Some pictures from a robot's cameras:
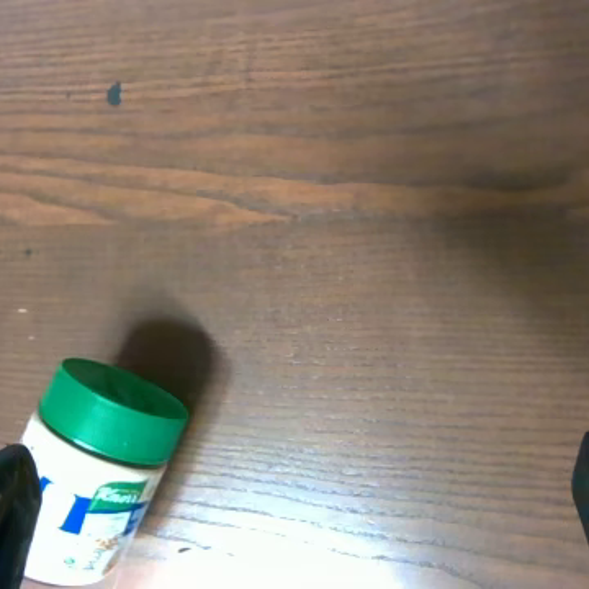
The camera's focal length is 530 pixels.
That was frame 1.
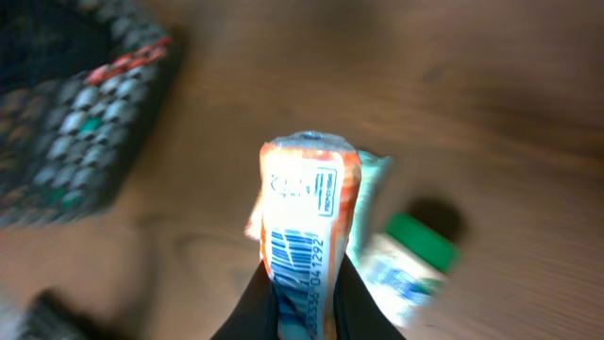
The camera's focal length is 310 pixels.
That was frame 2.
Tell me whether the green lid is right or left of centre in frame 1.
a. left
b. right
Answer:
a. left
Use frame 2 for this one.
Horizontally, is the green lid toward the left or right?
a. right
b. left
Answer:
a. right
